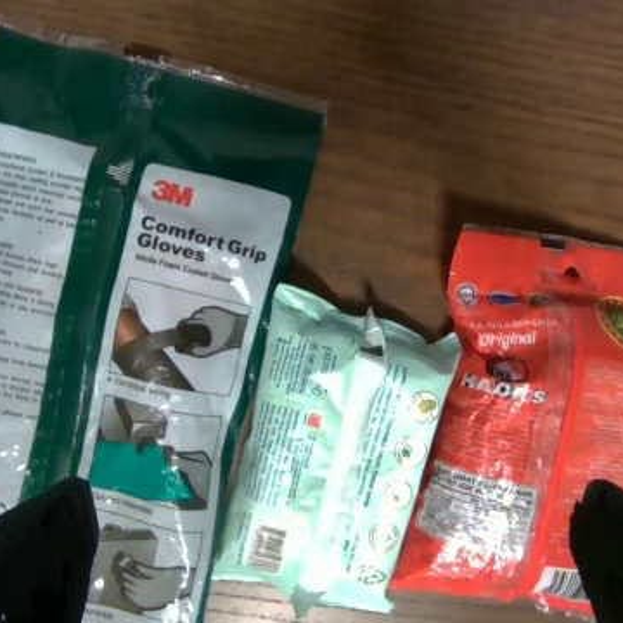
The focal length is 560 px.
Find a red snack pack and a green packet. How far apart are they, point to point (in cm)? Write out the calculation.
Red snack pack: at (566, 305), depth: about 23.2 cm
Green packet: at (355, 378), depth: about 22.5 cm
Offset in the image plane: about 9.2 cm
Depth offset = 23.2 - 22.5 = 0.7 cm
Total distance = sqrt(offset in the image plane^2 + depth offset^2) = sqrt(9.2^2 + 0.7^2) = 9.2 cm
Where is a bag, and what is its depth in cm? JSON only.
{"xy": [141, 158], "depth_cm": 22.7}
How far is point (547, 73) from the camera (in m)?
0.26
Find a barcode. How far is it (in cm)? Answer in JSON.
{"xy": [267, 545], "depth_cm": 23.0}
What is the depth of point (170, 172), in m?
0.23
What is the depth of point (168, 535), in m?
0.23
